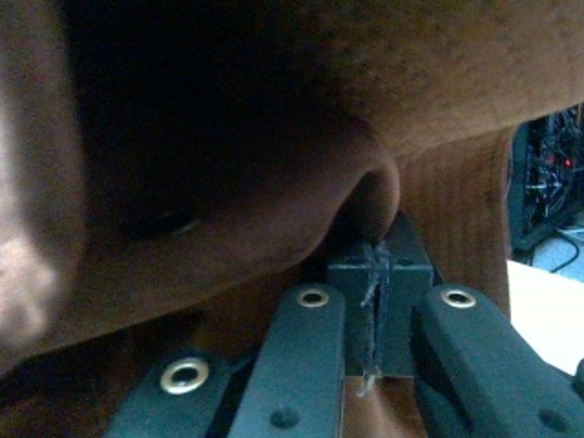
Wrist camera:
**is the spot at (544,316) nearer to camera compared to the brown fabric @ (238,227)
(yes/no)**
No

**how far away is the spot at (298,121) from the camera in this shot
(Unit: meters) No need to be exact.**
Estimated at 0.09 meters.

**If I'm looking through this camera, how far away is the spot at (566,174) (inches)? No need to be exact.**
I'd say 70 inches.

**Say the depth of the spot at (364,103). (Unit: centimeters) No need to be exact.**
9 centimeters or so.

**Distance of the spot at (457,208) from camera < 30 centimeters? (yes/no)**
Yes

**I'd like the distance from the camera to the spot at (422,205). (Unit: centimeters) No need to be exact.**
15 centimeters, roughly.

